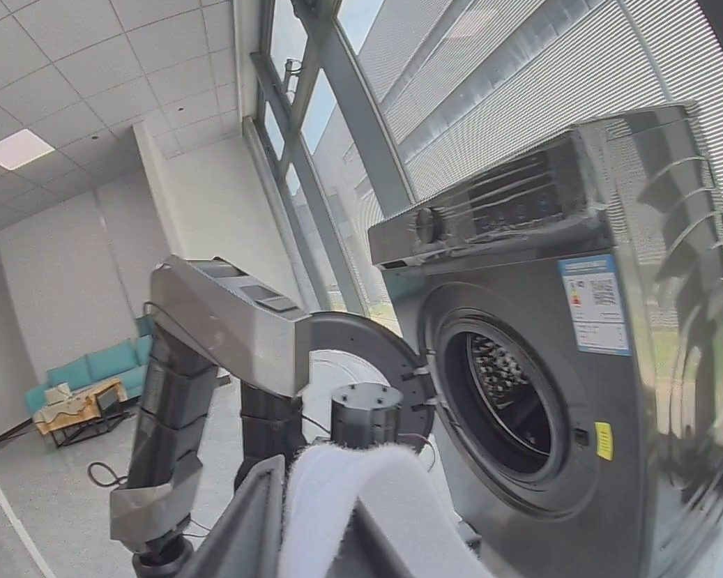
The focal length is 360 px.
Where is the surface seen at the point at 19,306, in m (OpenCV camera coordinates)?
(-4.926, 0.322, 3.828)

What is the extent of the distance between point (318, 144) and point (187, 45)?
1.513 m

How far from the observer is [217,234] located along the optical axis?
4.644 metres

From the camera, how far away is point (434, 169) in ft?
4.926

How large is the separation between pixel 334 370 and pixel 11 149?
4092mm

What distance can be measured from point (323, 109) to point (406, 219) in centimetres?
228.9

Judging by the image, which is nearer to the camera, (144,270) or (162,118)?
(162,118)

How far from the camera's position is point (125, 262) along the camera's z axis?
170.89 inches

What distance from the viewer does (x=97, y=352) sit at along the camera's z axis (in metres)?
4.080

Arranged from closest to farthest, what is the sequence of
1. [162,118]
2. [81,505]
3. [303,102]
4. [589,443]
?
1. [589,443]
2. [81,505]
3. [303,102]
4. [162,118]

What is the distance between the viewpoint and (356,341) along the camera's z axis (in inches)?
32.74

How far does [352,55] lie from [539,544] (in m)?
2.037

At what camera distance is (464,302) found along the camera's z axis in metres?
0.608

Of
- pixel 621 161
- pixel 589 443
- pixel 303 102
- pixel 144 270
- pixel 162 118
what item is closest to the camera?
pixel 621 161

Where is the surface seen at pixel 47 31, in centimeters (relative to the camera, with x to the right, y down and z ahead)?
(-210.0, -180.6, 154.2)

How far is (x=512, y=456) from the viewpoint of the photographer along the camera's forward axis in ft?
2.212

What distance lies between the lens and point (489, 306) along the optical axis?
556mm

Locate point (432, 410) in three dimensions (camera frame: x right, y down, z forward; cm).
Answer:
(17.0, 28.2, 83.3)

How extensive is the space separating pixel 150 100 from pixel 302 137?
5.627 feet

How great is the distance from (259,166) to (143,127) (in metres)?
1.655

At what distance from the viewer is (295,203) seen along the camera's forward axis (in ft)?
14.632

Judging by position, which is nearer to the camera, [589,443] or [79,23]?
[589,443]
